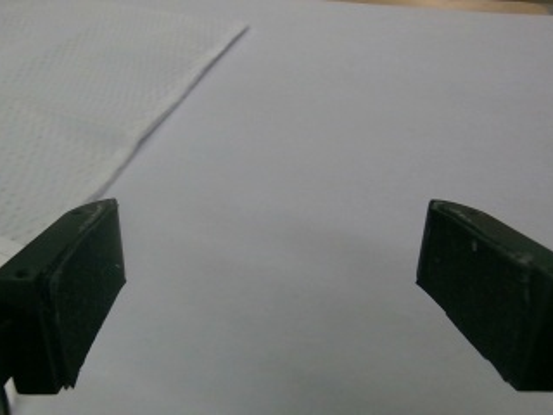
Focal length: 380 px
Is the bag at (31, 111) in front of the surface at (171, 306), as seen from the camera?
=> no
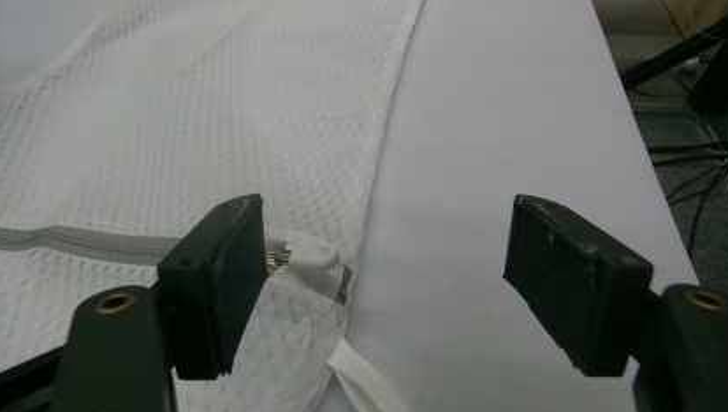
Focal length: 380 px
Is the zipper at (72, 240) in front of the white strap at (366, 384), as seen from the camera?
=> no
